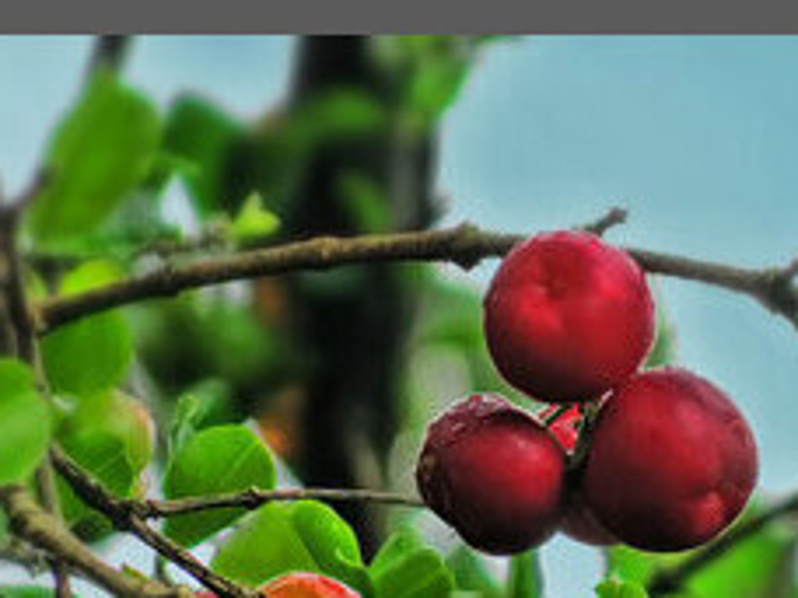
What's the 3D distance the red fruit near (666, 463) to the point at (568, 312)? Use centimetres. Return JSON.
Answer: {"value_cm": 2.1}
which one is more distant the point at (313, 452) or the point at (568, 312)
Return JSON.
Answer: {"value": "point at (313, 452)"}
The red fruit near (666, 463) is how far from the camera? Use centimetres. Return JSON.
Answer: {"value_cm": 39.4}
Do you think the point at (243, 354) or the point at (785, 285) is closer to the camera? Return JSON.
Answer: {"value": "point at (785, 285)"}
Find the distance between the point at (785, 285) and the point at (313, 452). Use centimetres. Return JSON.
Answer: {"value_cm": 28.9}
